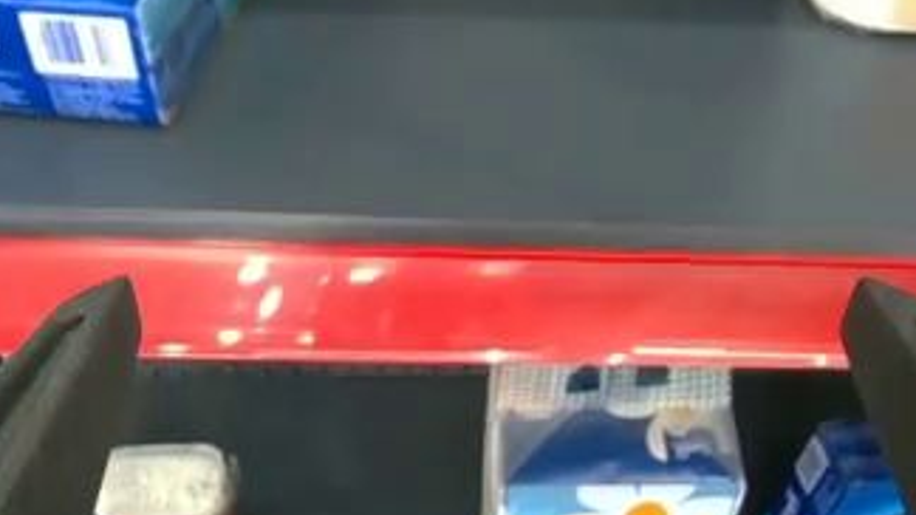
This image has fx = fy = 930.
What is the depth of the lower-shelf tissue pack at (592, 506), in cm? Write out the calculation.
Physical span ≈ 14.4 cm
Edges: (484, 506), (742, 506)
Apparent span = 742 - 484 = 258 px
Depth = focal length * physical span / apparent span = 930 * 14.4 / 258 = 51.9 cm
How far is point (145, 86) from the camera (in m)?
0.332
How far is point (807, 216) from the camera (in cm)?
32.2
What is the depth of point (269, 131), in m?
0.349
